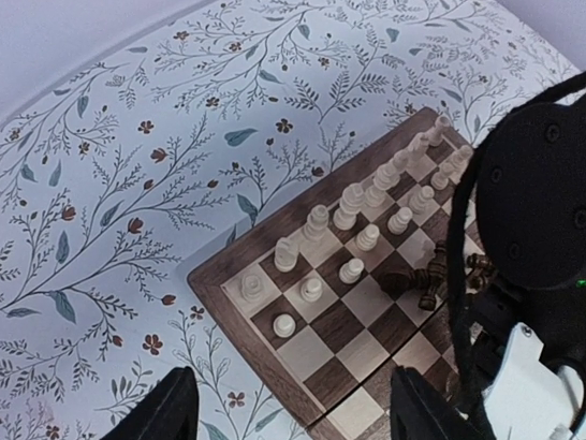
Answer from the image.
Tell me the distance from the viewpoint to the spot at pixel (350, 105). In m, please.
0.371 metres
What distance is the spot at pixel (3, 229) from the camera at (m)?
0.292 metres
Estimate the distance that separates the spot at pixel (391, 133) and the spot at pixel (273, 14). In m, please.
0.240 metres
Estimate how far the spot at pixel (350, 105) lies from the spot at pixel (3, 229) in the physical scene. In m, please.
0.387 metres
